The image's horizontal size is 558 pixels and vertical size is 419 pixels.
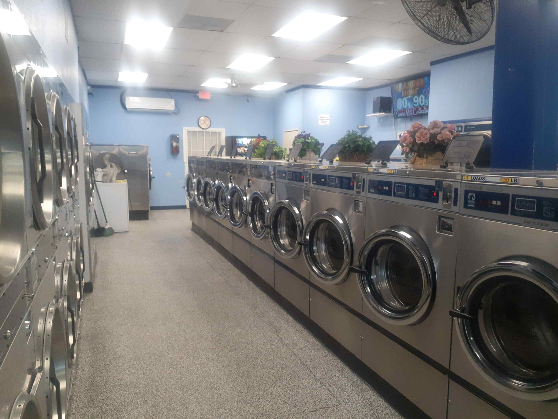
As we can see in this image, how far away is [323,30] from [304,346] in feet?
12.4

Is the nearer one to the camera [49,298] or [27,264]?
[27,264]

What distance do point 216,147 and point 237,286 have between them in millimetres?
6032

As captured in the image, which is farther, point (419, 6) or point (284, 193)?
point (284, 193)

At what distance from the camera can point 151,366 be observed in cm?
266

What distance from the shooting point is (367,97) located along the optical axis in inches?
369

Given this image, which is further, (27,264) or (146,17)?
(146,17)

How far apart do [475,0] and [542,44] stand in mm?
493

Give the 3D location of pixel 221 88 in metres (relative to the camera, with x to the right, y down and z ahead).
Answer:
(-1.30, -2.73, 9.41)

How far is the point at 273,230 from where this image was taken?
11.9 ft

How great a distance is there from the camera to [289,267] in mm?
3461

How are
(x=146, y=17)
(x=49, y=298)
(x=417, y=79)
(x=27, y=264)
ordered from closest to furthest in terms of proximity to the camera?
(x=27, y=264) → (x=49, y=298) → (x=146, y=17) → (x=417, y=79)

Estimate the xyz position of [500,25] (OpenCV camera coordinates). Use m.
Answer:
(1.31, -1.09, 2.45)

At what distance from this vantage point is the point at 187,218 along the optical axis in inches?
330

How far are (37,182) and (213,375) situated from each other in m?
1.62

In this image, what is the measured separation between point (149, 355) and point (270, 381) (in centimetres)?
88

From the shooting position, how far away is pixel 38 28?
84.8 inches

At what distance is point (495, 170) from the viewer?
2043 millimetres

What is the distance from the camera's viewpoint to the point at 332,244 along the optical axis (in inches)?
114

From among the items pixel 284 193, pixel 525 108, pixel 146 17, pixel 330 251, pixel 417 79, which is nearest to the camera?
pixel 525 108

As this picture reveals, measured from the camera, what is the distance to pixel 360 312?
250 centimetres

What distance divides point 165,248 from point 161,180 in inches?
162

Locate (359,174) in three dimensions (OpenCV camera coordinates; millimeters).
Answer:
(470, -207, 2420)
